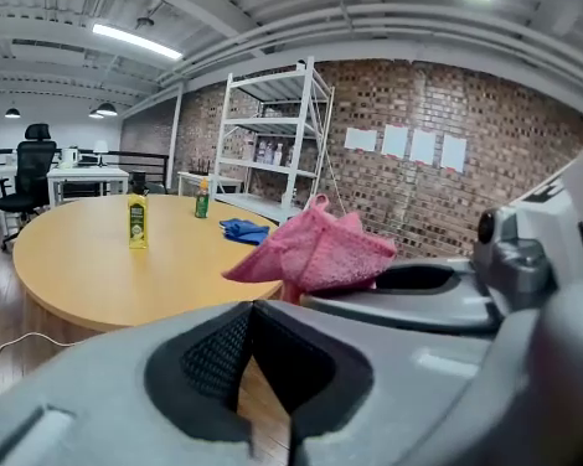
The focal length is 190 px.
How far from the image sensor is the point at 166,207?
760 millimetres

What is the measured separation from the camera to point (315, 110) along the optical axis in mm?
1847

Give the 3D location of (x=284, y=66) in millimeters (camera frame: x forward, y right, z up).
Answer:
(1867, 9, 2102)

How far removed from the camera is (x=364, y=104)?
162.9 cm

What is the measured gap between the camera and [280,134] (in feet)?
6.838

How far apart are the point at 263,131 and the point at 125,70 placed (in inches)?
137.67

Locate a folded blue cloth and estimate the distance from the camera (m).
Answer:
(244, 231), 0.626 m

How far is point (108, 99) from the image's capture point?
293.1 centimetres

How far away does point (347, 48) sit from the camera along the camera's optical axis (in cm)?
150.8

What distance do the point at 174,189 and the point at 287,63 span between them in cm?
309.8

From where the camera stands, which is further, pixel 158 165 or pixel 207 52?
pixel 158 165

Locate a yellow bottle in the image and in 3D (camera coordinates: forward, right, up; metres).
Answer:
[138, 223], at (0.370, -0.376, 0.015)

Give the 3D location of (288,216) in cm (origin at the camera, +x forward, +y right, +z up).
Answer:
(167.5, -2.5, 14.8)

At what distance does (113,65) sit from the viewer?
1732 millimetres

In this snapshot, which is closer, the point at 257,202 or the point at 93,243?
the point at 93,243

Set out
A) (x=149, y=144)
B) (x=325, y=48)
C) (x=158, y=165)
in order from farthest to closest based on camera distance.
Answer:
(x=149, y=144) → (x=158, y=165) → (x=325, y=48)

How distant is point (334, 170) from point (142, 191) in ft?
6.102

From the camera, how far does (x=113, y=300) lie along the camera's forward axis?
0.227 metres

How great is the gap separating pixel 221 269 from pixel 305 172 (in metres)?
1.484
